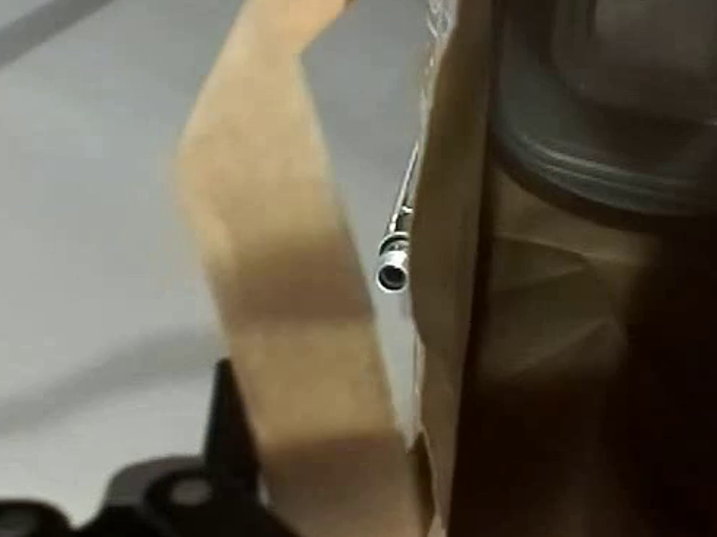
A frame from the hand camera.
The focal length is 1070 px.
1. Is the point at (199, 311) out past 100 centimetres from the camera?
no
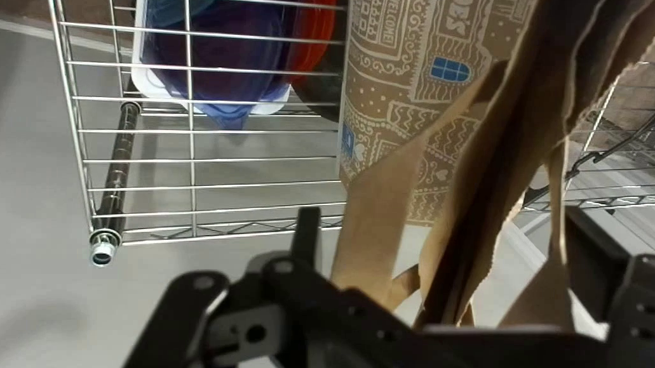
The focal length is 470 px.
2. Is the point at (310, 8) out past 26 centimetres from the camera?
yes
